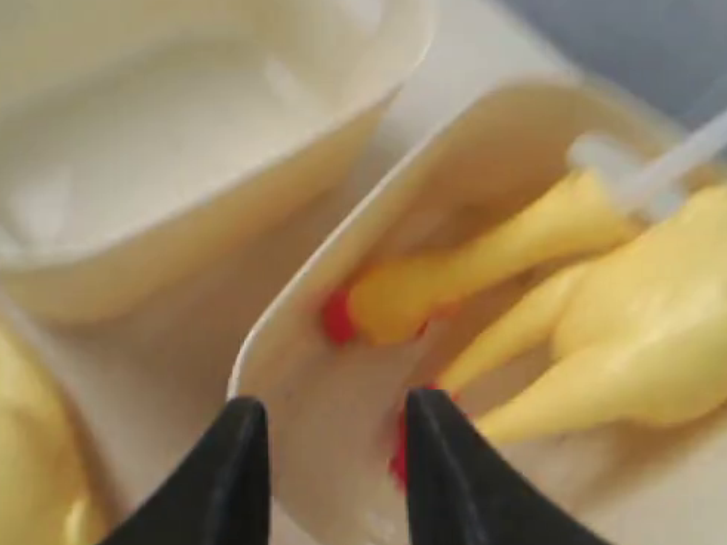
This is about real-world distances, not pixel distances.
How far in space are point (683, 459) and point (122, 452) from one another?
0.26m

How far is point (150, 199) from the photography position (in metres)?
0.41

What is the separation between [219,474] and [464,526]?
0.03 metres

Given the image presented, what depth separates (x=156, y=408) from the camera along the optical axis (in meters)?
0.37

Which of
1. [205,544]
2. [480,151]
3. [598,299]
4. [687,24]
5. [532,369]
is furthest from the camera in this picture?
[687,24]

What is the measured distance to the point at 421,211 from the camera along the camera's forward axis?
1.402 feet

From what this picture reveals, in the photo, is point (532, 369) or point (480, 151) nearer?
point (480, 151)

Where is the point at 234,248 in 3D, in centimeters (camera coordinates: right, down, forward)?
(-7.1, -1.4, 40.1)

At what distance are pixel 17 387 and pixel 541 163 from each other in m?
0.28

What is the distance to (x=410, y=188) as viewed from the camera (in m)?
0.34

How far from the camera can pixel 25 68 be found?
1.296 feet

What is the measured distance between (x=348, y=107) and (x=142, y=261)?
7.25 inches

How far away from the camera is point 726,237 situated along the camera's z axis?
305 millimetres

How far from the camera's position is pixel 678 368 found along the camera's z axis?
0.29 metres

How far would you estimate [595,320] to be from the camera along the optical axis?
31.9 centimetres

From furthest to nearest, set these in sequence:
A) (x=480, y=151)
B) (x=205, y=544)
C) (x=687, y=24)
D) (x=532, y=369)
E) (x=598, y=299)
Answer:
(x=687, y=24) > (x=532, y=369) > (x=480, y=151) > (x=598, y=299) > (x=205, y=544)

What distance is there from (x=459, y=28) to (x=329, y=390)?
0.930ft

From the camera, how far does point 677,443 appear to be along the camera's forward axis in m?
0.35

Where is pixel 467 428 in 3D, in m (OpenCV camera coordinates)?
(0.014, 0.022, 0.104)

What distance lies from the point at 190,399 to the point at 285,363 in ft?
0.17

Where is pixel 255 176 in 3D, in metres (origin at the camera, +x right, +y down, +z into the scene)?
(-0.042, -0.037, 0.280)

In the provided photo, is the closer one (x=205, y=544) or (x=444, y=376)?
(x=205, y=544)

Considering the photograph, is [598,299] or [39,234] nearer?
[598,299]
